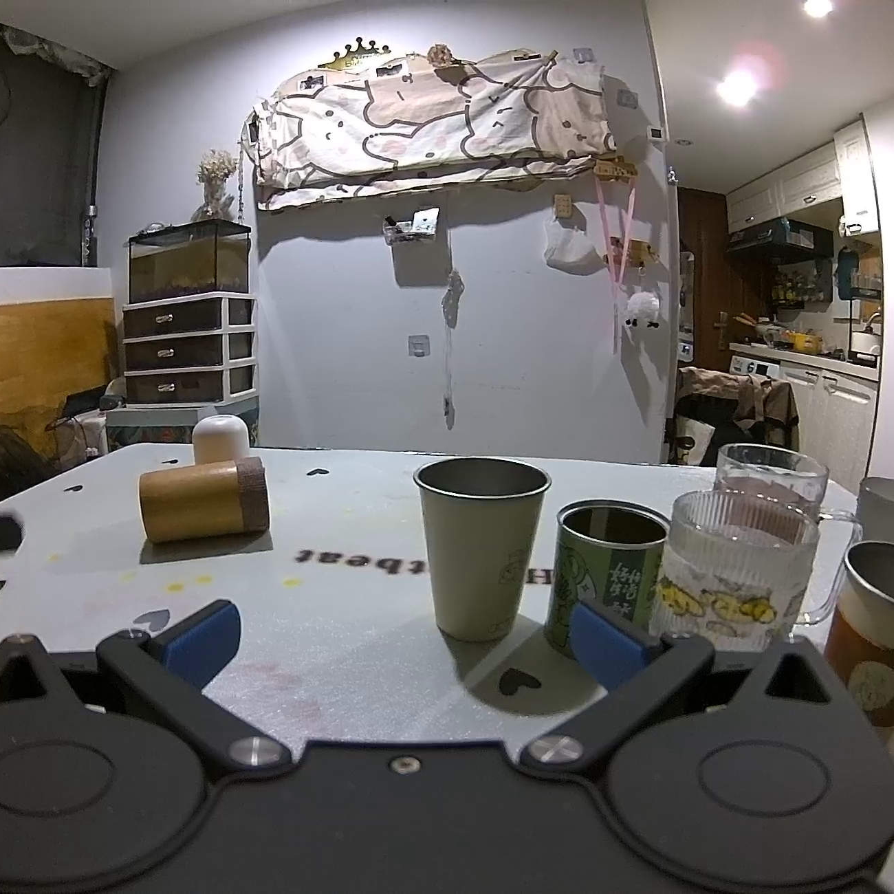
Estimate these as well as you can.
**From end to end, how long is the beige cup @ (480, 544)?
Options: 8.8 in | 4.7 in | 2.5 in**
4.7 in

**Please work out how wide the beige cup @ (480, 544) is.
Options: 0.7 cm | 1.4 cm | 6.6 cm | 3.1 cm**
6.6 cm

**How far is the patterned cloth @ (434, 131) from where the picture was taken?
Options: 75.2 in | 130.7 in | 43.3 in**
43.3 in

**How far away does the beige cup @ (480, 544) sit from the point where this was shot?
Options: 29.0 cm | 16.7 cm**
29.0 cm

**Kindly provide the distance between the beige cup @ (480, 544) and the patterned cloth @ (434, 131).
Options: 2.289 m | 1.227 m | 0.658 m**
1.227 m

